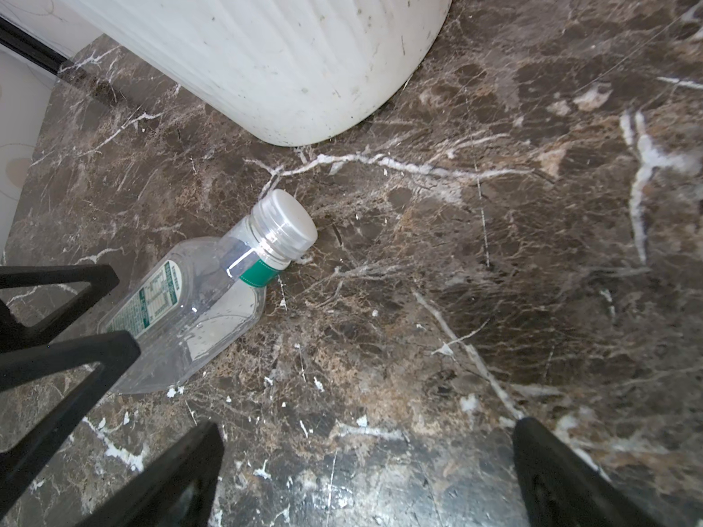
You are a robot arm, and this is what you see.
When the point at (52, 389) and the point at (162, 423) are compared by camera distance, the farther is the point at (52, 389).
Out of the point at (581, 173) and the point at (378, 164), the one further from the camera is the point at (378, 164).
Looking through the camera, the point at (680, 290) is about 5 inches away.
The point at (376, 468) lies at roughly 7 inches from the camera.
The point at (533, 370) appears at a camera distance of 5 inches.
